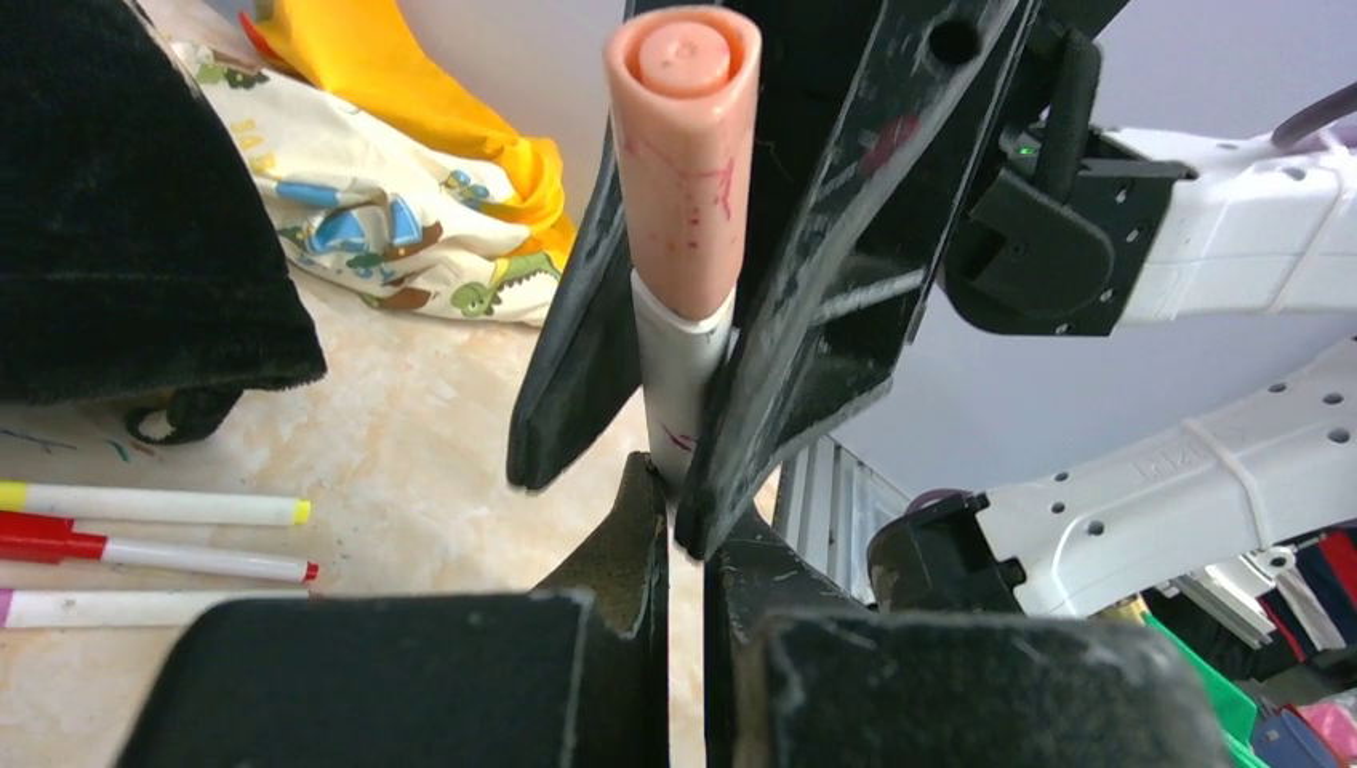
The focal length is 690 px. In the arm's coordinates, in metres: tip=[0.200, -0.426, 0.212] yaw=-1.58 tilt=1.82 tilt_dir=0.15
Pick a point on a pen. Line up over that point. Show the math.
Pen: at (40, 540)
Going straight down, the gripper lands at: (690, 473)
Offset right in the picture ~ -0.143 m
Offset up in the picture ~ 0.052 m, ignoring height (the point only appears below the landing spot because of the viewpoint)
Picture right, in the arm's axes = (cos(yaw), sin(yaw)) = (cos(-1.58), sin(-1.58)) = (-0.009, -1.000)
Picture up, in the arm's axes = (-sin(yaw), cos(yaw)) = (1.000, -0.009)
Move = offset right * picture right + offset up * picture up = -0.143 * (-0.009, -1.000) + 0.052 * (1.000, -0.009) = (0.053, 0.143) m
Goal = tip + move = (0.200, -0.426) + (0.053, 0.143) = (0.253, -0.283) m
Distance to move = sqrt(0.053**2 + 0.143**2) = 0.153 m
Lined up before moving (within 0.02 m)? 0.153 >= 0.02, so no
